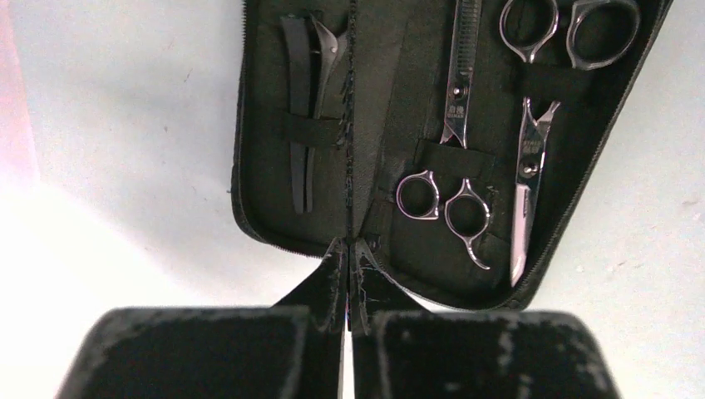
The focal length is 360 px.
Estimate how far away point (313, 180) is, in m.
0.220
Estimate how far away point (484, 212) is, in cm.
19.2
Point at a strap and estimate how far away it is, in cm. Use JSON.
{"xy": [454, 161], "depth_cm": 19.3}
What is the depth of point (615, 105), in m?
0.152
